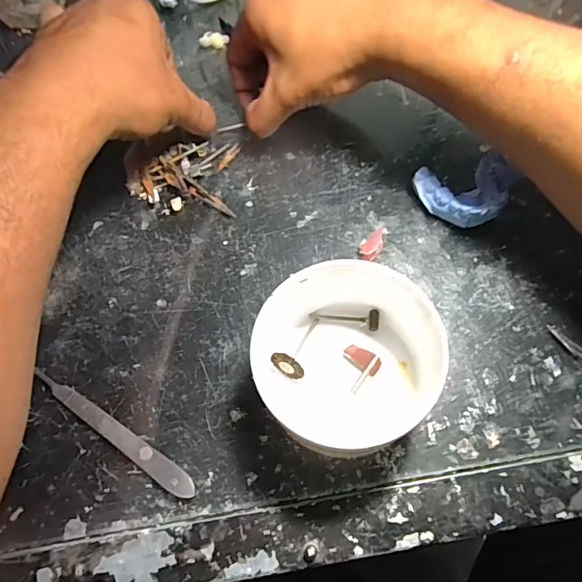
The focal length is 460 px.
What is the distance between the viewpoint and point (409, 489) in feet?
0.797

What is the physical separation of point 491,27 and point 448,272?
0.438 ft

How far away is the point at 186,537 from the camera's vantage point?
24.2cm

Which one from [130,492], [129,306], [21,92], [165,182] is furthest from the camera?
[165,182]

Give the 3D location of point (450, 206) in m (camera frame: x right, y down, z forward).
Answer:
(0.103, -0.054, 0.295)

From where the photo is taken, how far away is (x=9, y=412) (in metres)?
0.198

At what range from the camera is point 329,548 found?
0.233 meters

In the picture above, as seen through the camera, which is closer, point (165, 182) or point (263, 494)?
point (263, 494)

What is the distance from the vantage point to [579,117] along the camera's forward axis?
0.666ft

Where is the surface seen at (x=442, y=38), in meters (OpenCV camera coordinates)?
(0.076, -0.125, 0.233)

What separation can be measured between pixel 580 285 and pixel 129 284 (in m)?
0.288

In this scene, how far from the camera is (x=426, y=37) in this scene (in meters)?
0.237

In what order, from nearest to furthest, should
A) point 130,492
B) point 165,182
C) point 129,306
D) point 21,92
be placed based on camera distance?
point 21,92 < point 130,492 < point 129,306 < point 165,182

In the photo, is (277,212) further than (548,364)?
Yes

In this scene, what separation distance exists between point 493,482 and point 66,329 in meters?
0.266

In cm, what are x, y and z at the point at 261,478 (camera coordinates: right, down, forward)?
(-1.6, 10.4, 25.1)

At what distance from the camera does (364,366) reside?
0.866 feet

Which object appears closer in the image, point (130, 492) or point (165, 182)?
point (130, 492)

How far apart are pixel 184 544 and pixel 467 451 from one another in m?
0.161

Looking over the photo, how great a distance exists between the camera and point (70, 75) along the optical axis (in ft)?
0.779

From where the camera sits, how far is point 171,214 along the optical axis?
0.324 m

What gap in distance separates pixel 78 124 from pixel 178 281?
0.104 metres

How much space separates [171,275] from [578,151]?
0.235 meters
